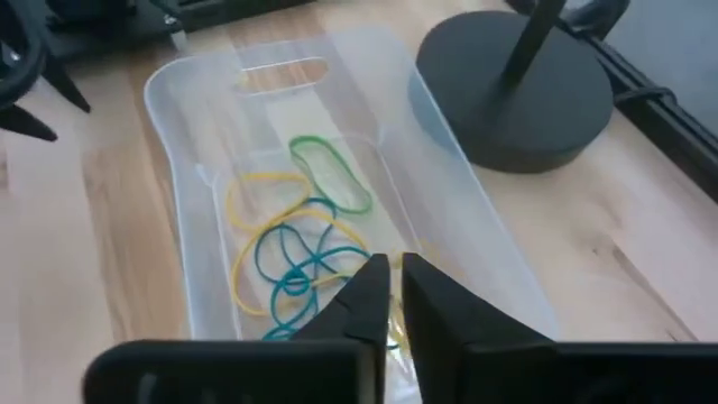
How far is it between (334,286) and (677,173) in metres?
0.275

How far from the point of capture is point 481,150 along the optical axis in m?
0.258

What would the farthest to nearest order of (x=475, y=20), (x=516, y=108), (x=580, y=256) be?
(x=475, y=20) > (x=516, y=108) > (x=580, y=256)

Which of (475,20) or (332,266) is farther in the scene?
(475,20)

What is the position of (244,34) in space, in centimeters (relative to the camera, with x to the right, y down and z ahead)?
(-10.2, -14.9, 31.7)

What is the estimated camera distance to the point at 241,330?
205 millimetres

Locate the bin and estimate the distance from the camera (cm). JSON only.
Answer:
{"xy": [336, 192], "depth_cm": 24.9}

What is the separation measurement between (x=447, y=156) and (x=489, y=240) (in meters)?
0.070

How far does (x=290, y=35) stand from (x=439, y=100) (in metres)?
0.151

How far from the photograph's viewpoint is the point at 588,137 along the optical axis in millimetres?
256

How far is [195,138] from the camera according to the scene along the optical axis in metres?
0.263

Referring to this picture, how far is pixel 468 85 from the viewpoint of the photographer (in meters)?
0.270

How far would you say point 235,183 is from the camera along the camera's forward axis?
0.248 metres

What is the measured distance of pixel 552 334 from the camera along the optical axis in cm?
21.6

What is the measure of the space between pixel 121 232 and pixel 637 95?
38.8 centimetres

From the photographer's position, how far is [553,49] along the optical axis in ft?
0.960

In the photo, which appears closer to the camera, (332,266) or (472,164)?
(332,266)

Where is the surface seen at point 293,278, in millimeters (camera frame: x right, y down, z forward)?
(-41, 44, 219)
